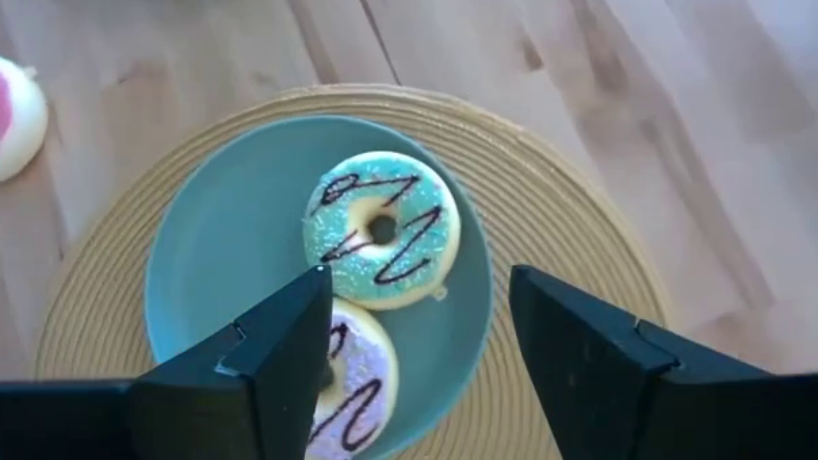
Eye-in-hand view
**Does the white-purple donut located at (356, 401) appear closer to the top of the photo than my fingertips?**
No.

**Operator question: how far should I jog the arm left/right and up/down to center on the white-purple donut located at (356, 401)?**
Translate 2.6 cm to the left and 10.0 cm down.

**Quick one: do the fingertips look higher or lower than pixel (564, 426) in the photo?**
The fingertips are higher in the photo.

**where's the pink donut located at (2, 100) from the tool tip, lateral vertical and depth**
23.2 cm to the left, 3.0 cm up and 16.2 cm forward to get there.

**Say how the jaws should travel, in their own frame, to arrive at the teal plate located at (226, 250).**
The hand-frame displacement from the fingertips to the teal plate located at (226, 250) is 10.3 cm to the left, 5.1 cm down and 13.3 cm forward.

